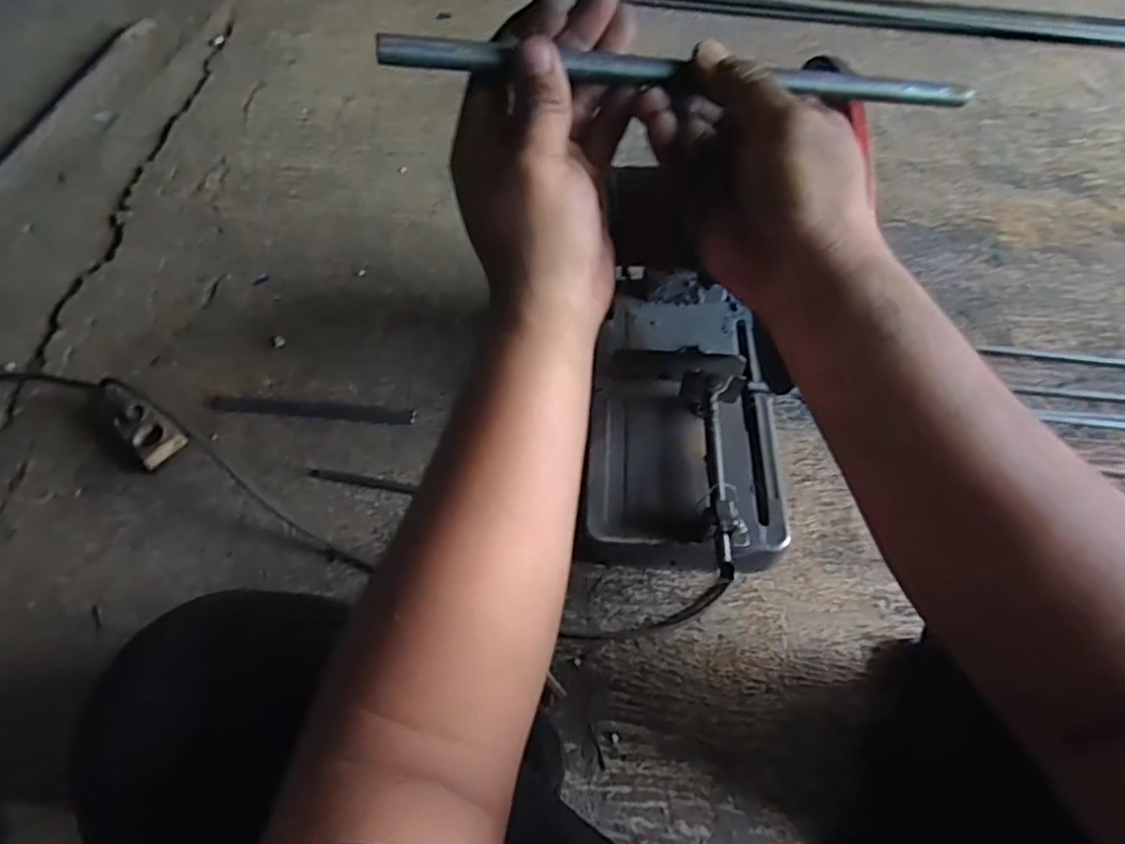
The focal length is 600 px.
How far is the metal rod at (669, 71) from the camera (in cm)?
28.5
